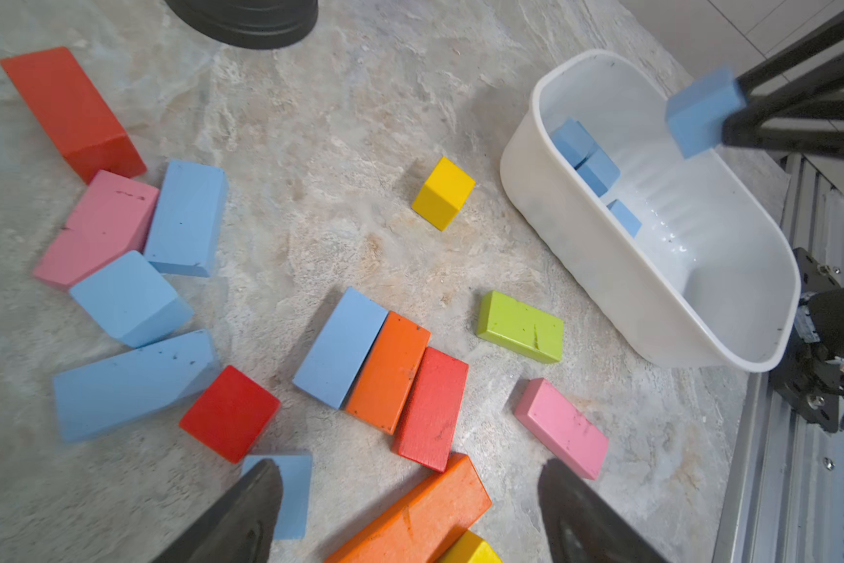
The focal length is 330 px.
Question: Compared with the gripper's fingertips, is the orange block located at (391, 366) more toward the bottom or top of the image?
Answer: The orange block located at (391, 366) is closer to the top edge than the gripper's fingertips.

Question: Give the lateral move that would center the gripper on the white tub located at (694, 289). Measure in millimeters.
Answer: Just about 267 millimeters right.

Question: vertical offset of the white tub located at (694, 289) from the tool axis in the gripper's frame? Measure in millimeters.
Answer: The up/down move of the end effector in its own frame that lines it up with the white tub located at (694, 289) is 56 millimeters down.

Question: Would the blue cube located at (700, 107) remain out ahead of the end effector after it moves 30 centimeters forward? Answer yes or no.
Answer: no

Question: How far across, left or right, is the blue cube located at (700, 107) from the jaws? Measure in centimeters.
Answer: From here, 17.7 centimeters right.

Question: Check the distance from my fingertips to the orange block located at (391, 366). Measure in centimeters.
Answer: Something like 9.0 centimeters.

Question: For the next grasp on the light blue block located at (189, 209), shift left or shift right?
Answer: I'm going with left.

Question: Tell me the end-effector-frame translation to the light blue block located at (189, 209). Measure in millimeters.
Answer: It's 120 millimeters left, 41 millimeters up and 112 millimeters forward.

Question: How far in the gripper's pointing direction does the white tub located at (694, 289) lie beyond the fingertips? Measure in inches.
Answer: Roughly 8.3 inches ahead of the tips.

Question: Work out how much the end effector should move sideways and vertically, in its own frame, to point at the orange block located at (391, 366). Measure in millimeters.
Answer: The sideways and vertical offset from the gripper's axis to the orange block located at (391, 366) is 12 millimeters left and 34 millimeters down.

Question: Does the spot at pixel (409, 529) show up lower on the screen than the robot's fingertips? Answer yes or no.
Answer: Yes.

